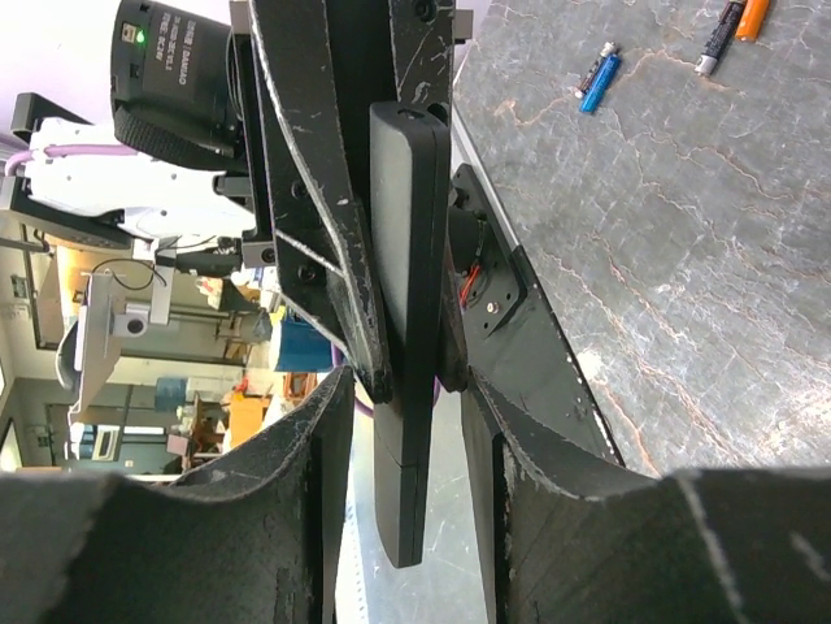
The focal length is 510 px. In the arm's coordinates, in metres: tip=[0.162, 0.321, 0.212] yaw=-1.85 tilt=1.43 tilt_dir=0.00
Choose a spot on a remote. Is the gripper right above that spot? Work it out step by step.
Remote: pixel (408, 234)
Going straight down, the gripper lands at: (794, 419)
Gap right in the picture ≈ 0.044 m (measured parallel to the ground, though from here the point appears left of the landing spot)
Gap up in the picture ≈ 0.019 m
Picture right, in the arm's axes = (cos(yaw), sin(yaw)) = (cos(-1.85), sin(-1.85)) = (-0.276, -0.961)
Picture up, in the arm's axes = (-sin(yaw), cos(yaw)) = (0.961, -0.276)
Move = gap right × picture right + gap up × picture up = 0.044 × (-0.276, -0.961) + 0.019 × (0.961, -0.276) = (0.006, -0.048) m
Target = tip + move = (0.162, 0.321) + (0.006, -0.048) = (0.168, 0.273) m
Distance to move = √(0.006² + (-0.048)²) = 0.048 m
Lined up (within 0.02 m)? 0.048 ≥ 0.02, so no
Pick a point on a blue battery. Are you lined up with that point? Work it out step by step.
Blue battery: pixel (599, 83)
Going straight down, the gripper lands at: (794, 419)
Gap right in the picture ≈ -0.058 m
Gap up in the picture ≈ 0.257 m
Picture right, in the arm's axes = (cos(yaw), sin(yaw)) = (cos(-1.85), sin(-1.85)) = (-0.276, -0.961)
Picture up, in the arm's axes = (-sin(yaw), cos(yaw)) = (0.961, -0.276)
Move = gap right × picture right + gap up × picture up = -0.058 × (-0.276, -0.961) + 0.257 × (0.961, -0.276) = (0.263, -0.015) m
Target = tip + move = (0.162, 0.321) + (0.263, -0.015) = (0.425, 0.306) m
Distance to move = √(0.263² + (-0.015)²) = 0.263 m
Lined up (within 0.02 m)? 0.263 ≥ 0.02, so no
